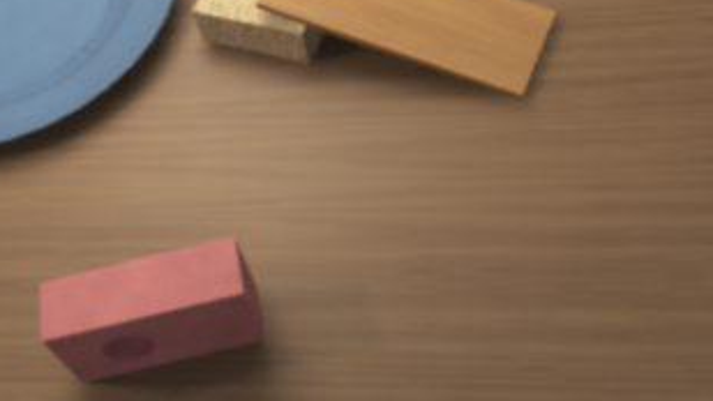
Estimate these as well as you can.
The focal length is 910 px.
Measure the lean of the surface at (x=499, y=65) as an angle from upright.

79°.

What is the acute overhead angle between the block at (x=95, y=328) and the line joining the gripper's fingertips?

9°.

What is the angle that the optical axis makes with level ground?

56°.

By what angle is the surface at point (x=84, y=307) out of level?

0°.

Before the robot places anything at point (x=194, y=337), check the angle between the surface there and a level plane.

90°.

